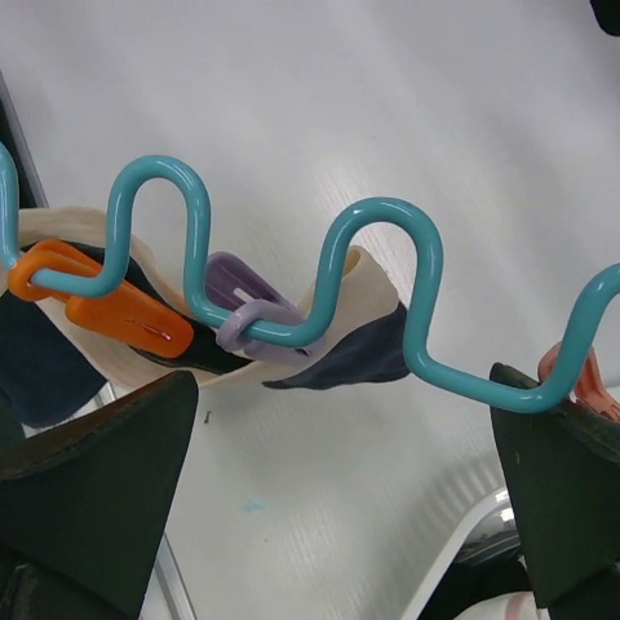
[INFO] jaw tips to the orange clip at x=128, y=315 forward along the gripper's pointing direction: 1 cm
[INFO] finger-to-purple clip at x=255, y=309 gap: 5 cm
[INFO] lateral correction for the orange clip at x=128, y=315: left 6 cm
